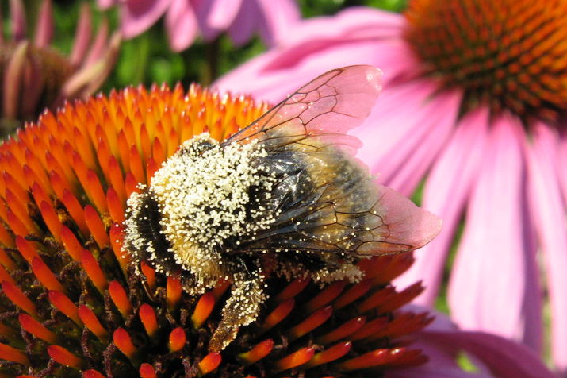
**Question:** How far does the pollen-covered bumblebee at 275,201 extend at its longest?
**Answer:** 16 millimetres

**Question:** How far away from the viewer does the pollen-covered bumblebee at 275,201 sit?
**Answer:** 71 millimetres

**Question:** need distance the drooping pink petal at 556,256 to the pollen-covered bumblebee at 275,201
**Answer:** 58 millimetres

